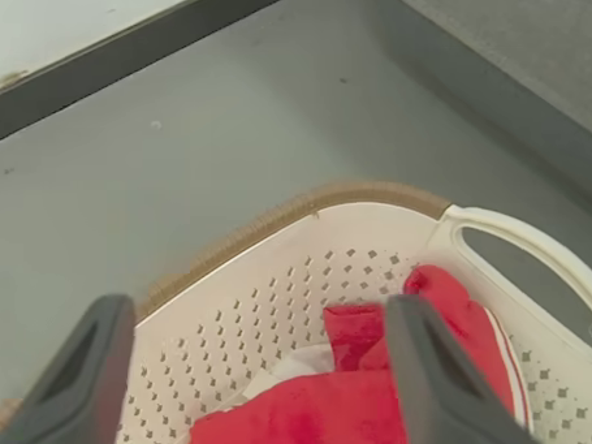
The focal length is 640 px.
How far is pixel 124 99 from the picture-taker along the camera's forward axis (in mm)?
543

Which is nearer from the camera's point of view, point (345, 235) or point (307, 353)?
point (345, 235)

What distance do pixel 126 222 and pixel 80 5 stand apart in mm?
170

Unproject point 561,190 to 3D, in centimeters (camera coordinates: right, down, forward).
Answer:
(22.1, -2.5, 53.5)

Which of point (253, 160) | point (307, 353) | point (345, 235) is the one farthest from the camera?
point (253, 160)

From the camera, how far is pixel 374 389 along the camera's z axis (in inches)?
13.24

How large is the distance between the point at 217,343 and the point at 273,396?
0.044 m

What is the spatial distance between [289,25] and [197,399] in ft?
1.262

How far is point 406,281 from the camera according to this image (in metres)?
0.332

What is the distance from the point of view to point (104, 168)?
50.2 cm

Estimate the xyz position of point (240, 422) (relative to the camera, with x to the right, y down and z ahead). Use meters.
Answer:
(-0.033, 0.116, 0.361)

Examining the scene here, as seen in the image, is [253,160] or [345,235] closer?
[345,235]

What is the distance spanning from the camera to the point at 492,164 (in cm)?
54.2

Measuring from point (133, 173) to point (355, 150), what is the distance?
186mm

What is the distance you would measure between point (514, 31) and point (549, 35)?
0.075 ft

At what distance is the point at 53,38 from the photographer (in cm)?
48.2

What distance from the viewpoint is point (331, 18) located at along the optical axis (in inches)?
24.52

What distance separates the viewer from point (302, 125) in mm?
548

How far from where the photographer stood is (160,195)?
494 mm

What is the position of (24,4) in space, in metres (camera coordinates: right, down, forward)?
(-0.196, -0.156, 0.444)

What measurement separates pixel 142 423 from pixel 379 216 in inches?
7.02

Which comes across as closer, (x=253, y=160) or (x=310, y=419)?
(x=310, y=419)

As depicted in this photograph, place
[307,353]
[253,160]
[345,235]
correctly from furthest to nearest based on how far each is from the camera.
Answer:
[253,160]
[307,353]
[345,235]
